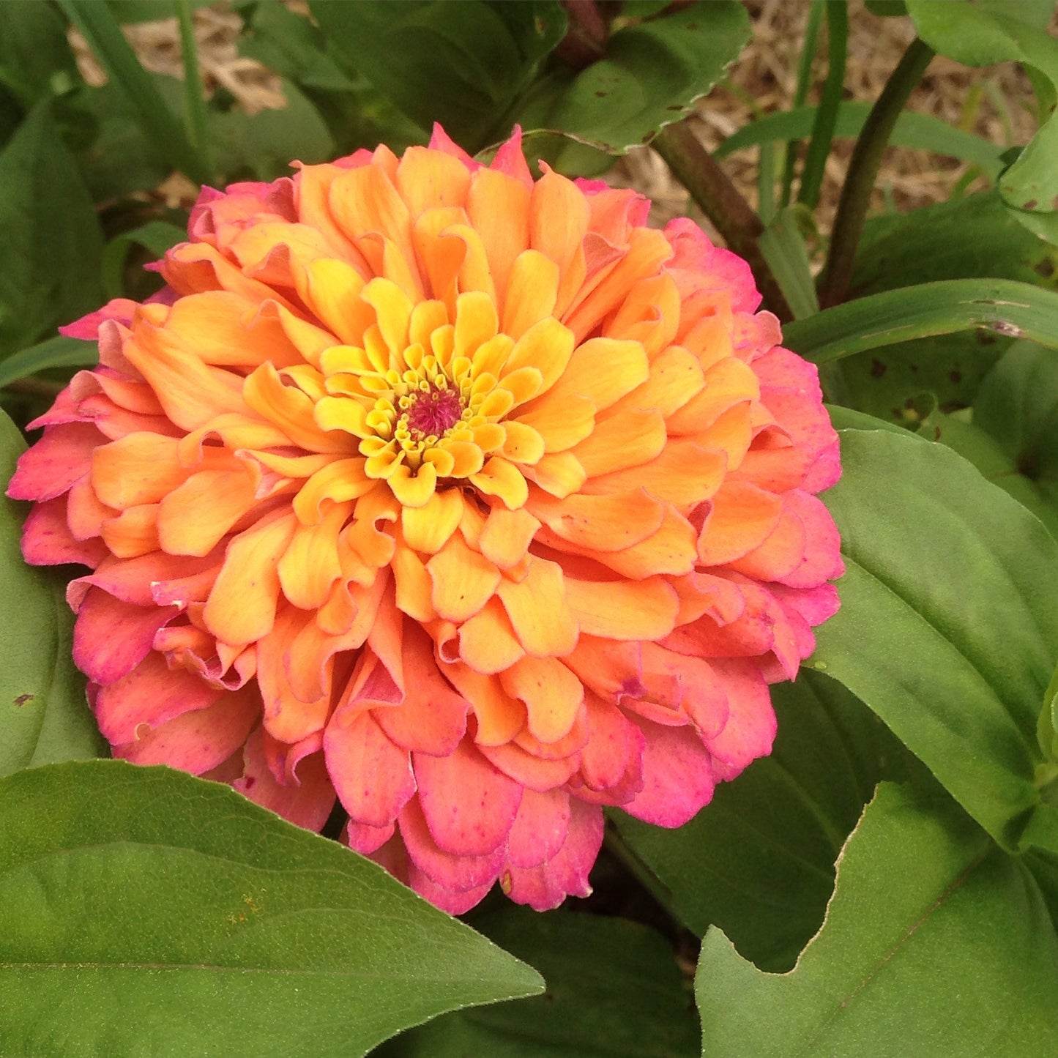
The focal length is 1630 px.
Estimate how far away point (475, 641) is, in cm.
18.4
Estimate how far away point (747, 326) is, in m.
0.213
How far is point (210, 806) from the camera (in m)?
0.182
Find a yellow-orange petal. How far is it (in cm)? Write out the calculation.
Pixel: (249, 582)
Opposite edges: (225, 642), (277, 512)
Apparent size = sqrt((277 - 225)^2 + (642 - 512)^2) = 140 px
Real size ≈ 1.6 cm
Depth = focal length * real size / apparent size = 1630 * 1.6 / 140 = 18.6 cm
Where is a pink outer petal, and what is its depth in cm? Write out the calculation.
Pixel: (197, 735)
Opposite edges: (114, 755), (261, 710)
Apparent size = sqrt((261 - 114)^2 + (755 - 710)^2) = 154 px
Real size ≈ 1.9 cm
Depth = focal length * real size / apparent size = 1630 * 1.9 / 154 = 20.1 cm
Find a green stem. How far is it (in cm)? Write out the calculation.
Pixel: (867, 171)
Opposite edges: (823, 304), (917, 38)
Apparent size = sqrt((917 - 823)^2 + (304 - 38)^2) = 282 px
Real size ≈ 5.1 cm
Depth = focal length * real size / apparent size = 1630 * 5.1 / 282 = 29.5 cm
